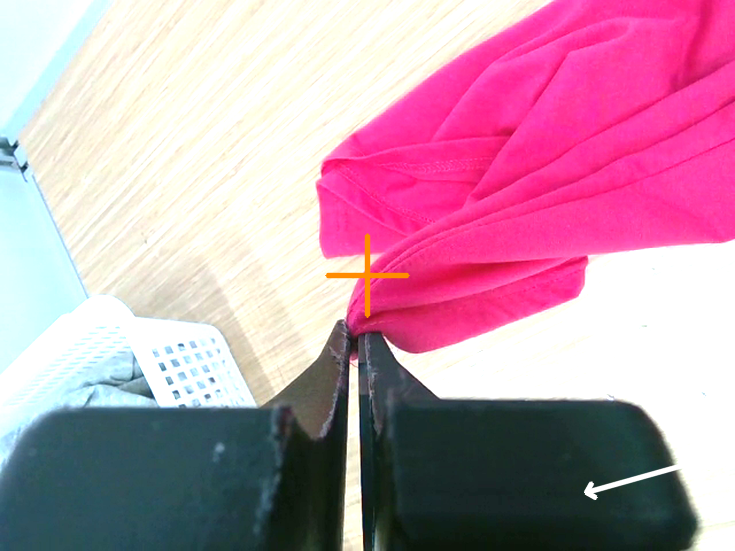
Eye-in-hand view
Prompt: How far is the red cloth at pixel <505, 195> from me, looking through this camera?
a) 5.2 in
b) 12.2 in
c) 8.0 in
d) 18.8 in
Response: c)

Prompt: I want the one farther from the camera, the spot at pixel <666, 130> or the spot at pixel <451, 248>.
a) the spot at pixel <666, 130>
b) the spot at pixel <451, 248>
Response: a)

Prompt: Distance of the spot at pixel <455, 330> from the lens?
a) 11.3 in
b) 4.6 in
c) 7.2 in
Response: c)

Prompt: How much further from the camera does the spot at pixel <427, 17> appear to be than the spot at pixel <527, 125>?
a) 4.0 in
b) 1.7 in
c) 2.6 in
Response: c)

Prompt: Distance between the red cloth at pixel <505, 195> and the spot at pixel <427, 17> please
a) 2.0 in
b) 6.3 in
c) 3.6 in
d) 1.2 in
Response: b)

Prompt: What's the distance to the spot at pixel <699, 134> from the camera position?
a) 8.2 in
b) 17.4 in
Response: a)

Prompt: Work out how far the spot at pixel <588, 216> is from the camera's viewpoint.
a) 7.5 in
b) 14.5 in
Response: a)

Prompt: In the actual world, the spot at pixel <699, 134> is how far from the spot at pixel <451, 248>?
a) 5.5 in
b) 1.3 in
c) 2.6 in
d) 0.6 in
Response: a)

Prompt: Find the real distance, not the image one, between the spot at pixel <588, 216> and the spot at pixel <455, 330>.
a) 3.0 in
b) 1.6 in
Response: a)

